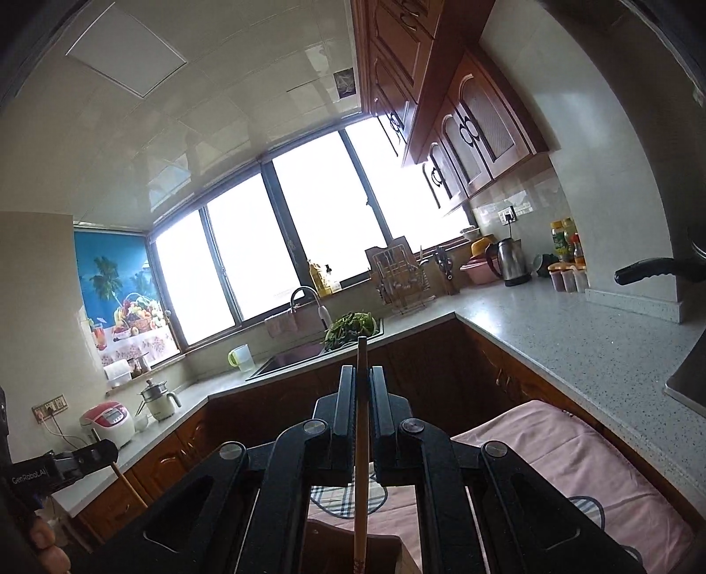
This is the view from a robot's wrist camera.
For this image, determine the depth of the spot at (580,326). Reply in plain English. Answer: It's 0.51 m away.
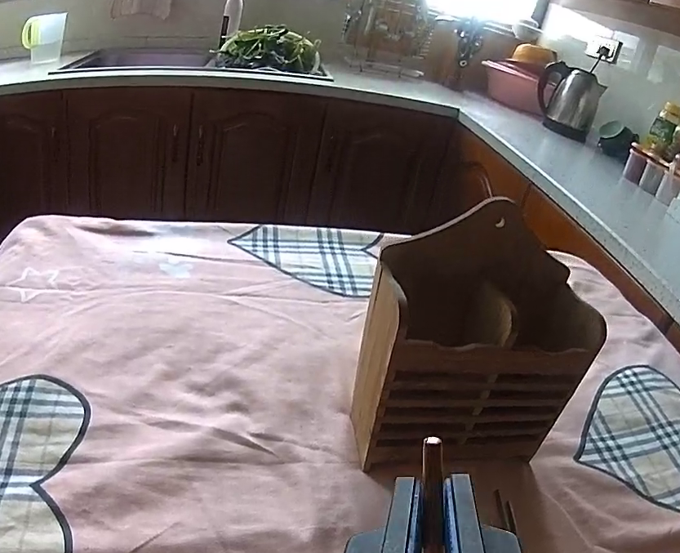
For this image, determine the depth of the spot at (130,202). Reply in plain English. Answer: It's 1.33 m away.
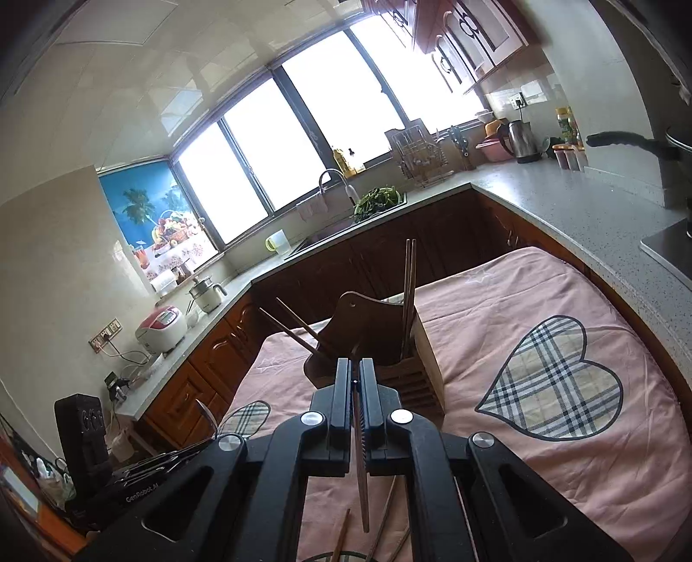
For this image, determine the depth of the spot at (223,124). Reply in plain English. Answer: It's 1.78 m away.
